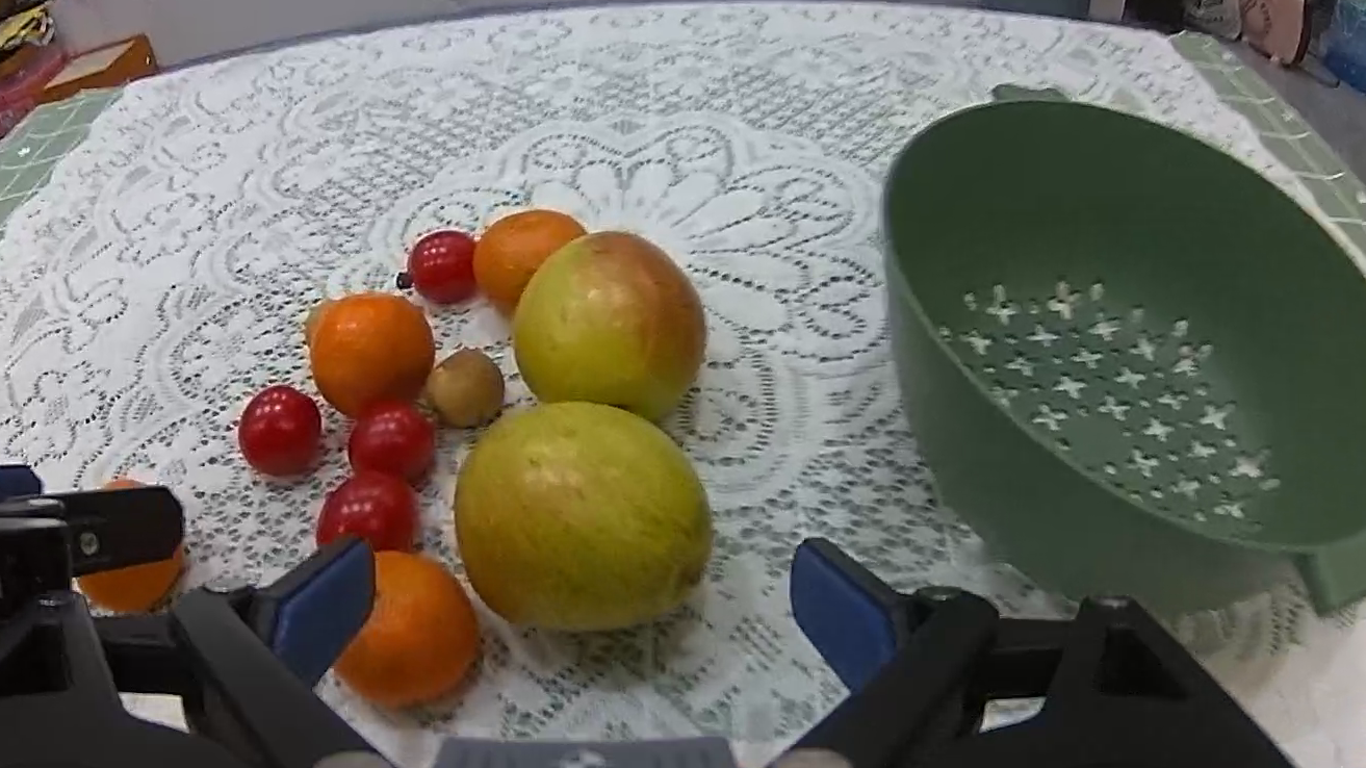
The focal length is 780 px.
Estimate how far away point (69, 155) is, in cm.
52.3
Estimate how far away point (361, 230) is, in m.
0.38
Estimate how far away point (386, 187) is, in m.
0.40
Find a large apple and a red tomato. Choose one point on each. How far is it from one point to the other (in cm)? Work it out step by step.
Large apple: at (610, 322), depth ≈ 23.6 cm
Red tomato: at (281, 430), depth ≈ 26.1 cm
Gap in the image plane ≈ 12.0 cm
Depth gap = 26.1 - 23.6 = 2.5 cm
Total distance = sqrt(gap in the image plane^2 + depth gap^2) = sqrt(12.0^2 + 2.5^2) = 12.3 cm
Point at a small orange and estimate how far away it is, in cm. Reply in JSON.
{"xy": [414, 650], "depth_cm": 19.2}
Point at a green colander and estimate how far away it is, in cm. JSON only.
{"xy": [1159, 391], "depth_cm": 25.0}
